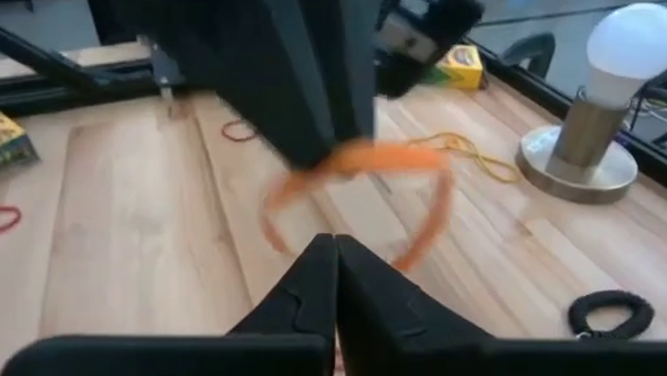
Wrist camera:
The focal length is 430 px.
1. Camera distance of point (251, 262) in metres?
0.317
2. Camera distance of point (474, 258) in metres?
0.333
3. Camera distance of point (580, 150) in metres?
0.388
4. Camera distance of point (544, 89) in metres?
0.514
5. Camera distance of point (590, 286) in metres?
0.319
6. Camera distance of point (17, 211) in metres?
0.342
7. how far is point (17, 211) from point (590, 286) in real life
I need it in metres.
0.460
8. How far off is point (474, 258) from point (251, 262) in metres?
0.170
